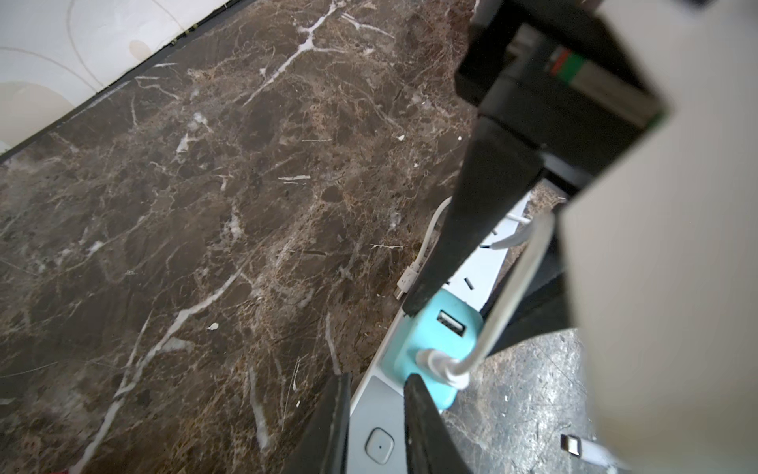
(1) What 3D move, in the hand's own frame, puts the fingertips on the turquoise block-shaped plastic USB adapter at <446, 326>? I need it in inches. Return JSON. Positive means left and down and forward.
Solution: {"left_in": -1.2, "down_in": -0.2, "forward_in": 0.8}
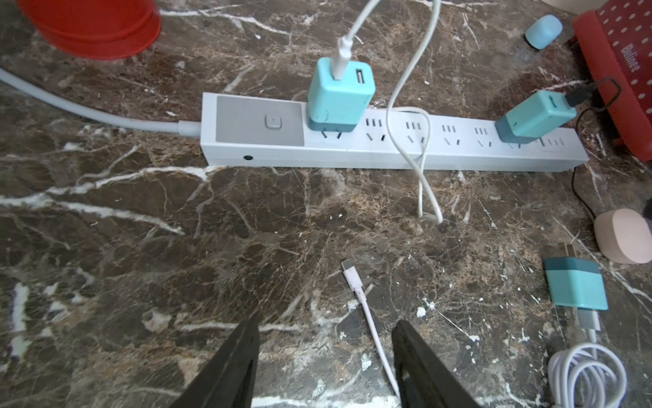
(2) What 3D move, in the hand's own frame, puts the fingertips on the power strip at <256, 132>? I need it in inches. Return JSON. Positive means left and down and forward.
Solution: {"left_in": 2.0, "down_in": -2.2, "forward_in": 4.5}
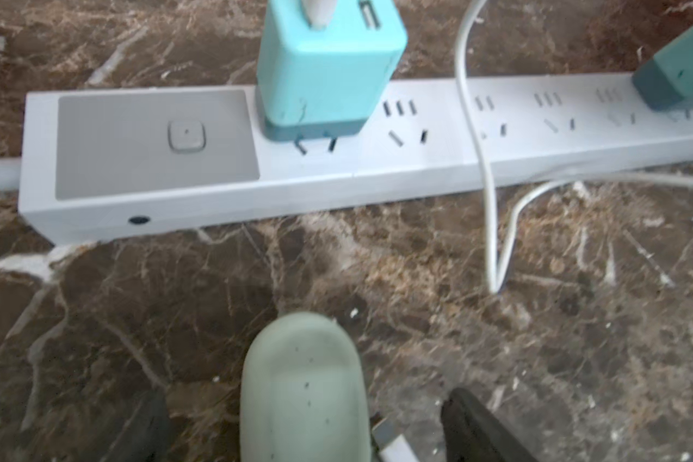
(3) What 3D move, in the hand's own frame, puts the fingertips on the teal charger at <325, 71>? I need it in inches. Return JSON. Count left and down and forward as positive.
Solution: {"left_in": -0.3, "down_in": -2.8, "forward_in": 2.0}
